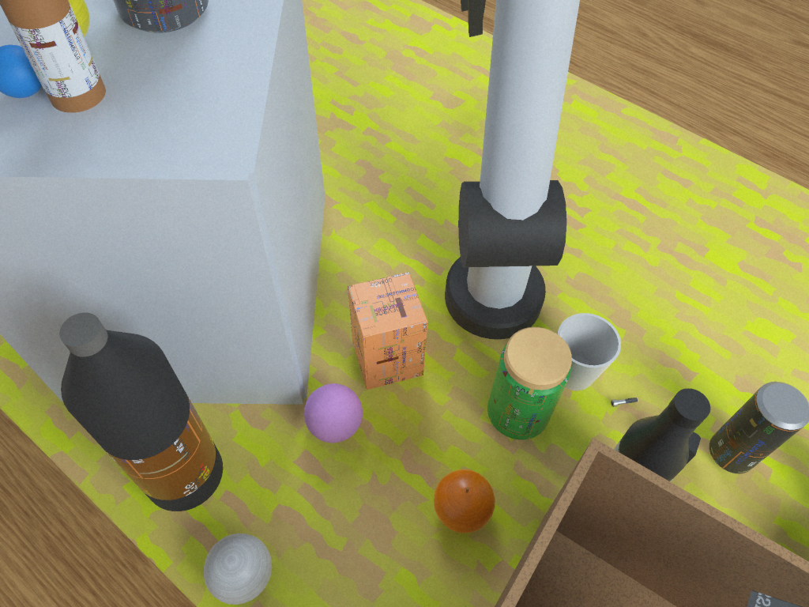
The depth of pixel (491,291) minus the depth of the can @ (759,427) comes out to 13.9 centimetres.
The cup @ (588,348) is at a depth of 84.9 centimetres.
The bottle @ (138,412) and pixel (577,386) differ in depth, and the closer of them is the bottle @ (138,412).
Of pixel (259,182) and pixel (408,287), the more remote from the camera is pixel (408,287).
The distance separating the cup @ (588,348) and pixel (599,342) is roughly 2.1 centimetres.
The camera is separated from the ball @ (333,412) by 75.4 centimetres.
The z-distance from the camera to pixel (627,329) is 89.4 centimetres.
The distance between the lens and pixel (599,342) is 83.1 centimetres.
